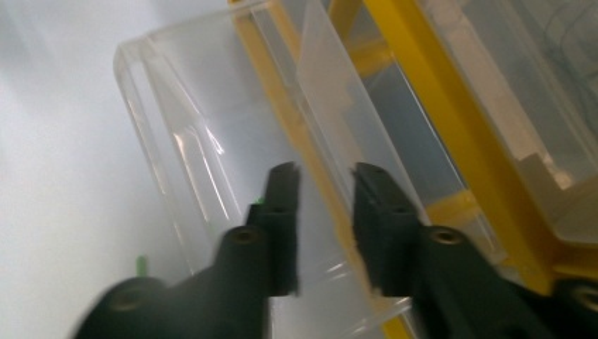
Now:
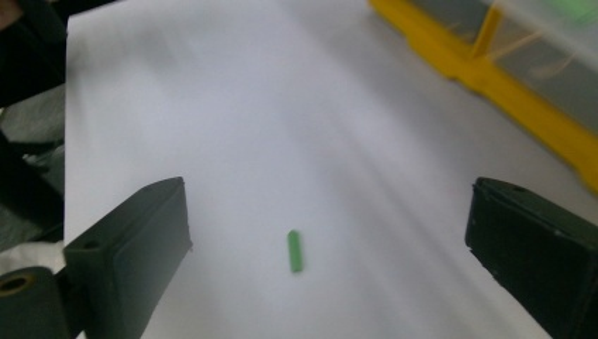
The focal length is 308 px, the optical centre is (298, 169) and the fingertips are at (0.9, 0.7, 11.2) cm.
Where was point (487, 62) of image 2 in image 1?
[303, 130]
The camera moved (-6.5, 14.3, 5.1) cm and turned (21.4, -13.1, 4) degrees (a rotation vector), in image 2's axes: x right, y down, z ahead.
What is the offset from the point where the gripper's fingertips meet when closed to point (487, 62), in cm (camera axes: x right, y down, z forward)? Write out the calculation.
Match in image 1: (303, 130)
Lens distortion: small
Without the rotation = (303, 130) rotated by (-21.4, 13.1, -4) degrees = (378, 245)
Disparity in y = 245 - 62 = 183 px
Pixels from centre = 245 - 169 = 76 px
Depth = (focal length * move down - pixels from centre * move ahead) / disparity = (308 * 14.3 - 76 * 5.1) / 183 = (4404.4 - 387.6) / 183 = 4016.8 / 183 = 21.9 cm
Right of the camera ≈ 13.6 cm
Down from the camera ≈ -7.6 cm
From the fingertips = (right, down, depth) - fingertips = (13.6, -7.6, 21.9) - (0.9, 0.7, 11.2) = (12.7, -8.3, 10.7) cm
Between the fingers? no
